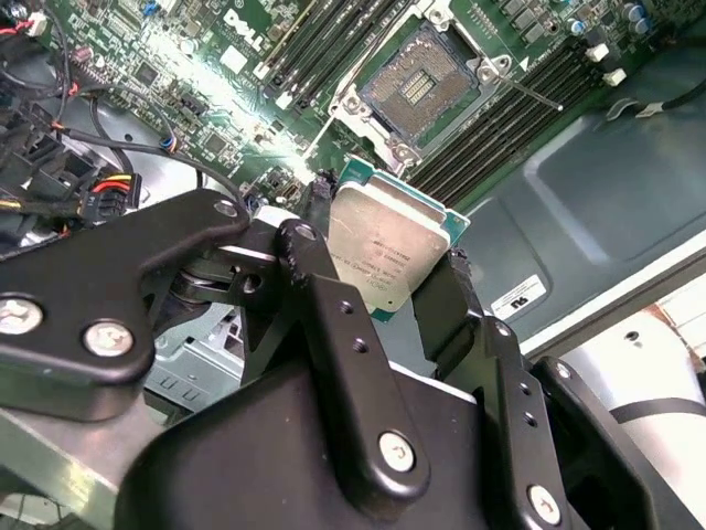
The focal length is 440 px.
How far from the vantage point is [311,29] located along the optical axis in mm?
258

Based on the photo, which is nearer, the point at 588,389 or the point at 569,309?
the point at 588,389

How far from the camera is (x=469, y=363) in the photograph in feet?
0.368

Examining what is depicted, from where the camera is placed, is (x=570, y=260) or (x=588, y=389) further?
(x=570, y=260)

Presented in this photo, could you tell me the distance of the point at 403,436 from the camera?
66mm

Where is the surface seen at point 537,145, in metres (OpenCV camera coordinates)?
(0.128, -0.081, 0.298)

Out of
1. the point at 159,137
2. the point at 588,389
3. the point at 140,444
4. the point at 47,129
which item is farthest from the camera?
the point at 159,137

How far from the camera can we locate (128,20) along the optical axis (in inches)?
10.16

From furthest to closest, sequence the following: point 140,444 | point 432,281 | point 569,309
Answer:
1. point 569,309
2. point 432,281
3. point 140,444

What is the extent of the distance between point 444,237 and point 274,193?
20.2 centimetres

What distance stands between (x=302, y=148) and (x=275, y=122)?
0.025 meters

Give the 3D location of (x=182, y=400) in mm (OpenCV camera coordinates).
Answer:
(-128, 104, 328)

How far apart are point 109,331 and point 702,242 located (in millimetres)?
202

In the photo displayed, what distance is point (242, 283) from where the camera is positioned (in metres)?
0.107

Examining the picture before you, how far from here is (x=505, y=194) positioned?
0.302 metres

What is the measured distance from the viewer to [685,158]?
21.0cm

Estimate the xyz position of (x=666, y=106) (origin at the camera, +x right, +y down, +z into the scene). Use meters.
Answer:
(0.172, -0.085, 0.236)

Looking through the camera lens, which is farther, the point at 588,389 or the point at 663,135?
the point at 663,135

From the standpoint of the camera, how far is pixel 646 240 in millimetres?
198

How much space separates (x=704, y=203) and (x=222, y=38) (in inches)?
10.57

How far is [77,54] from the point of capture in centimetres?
26.5

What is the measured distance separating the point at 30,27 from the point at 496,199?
310 millimetres

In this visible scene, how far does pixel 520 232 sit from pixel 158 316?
0.738 feet
